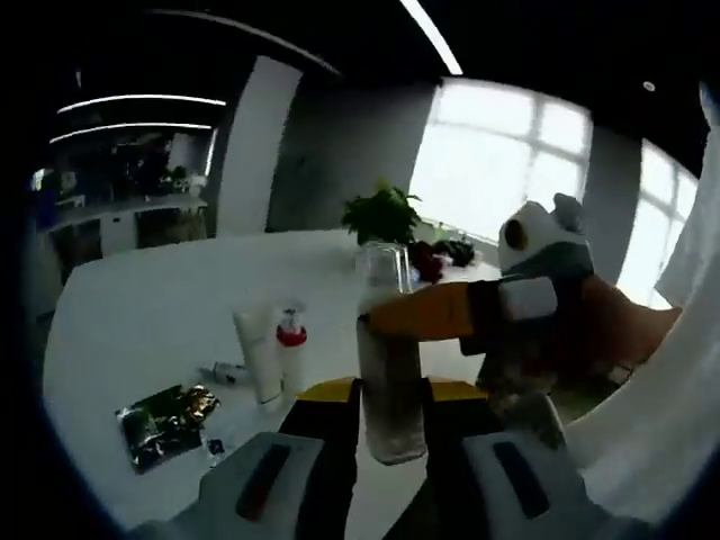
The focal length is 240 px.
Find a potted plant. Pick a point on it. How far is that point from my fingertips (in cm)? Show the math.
Where the fingertips would meet: pixel (378, 369), depth ~ 12.4 cm
Potted plant: pixel (384, 216), depth ~ 98.6 cm
Forward = object depth - fingertip depth = 98.6 - 12.4 = 86.2 cm
Right of the fingertips ~ 0.6 cm
Down from the fingertips ~ -30.7 cm
Straight-line distance = sqrt(forward**2 + right**2 + down**2) = sqrt(86.2**2 + 0.6**2 + (-30.7)**2) = 91.5 cm
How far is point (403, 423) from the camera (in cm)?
10.1
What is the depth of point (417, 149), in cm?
221.4
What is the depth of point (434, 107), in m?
2.04
